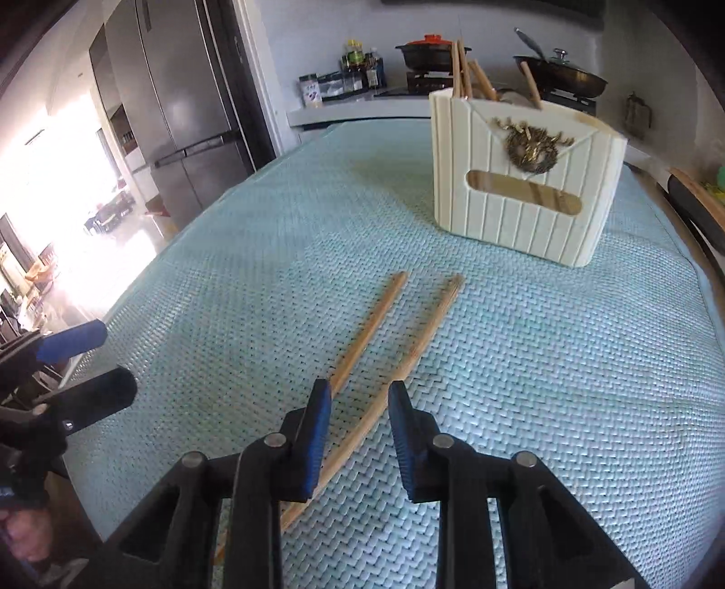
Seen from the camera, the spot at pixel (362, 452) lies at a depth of 13 centimetres.
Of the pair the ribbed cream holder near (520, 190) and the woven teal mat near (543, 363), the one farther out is the ribbed cream holder.
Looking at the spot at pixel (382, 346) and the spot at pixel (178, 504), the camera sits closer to the spot at pixel (178, 504).
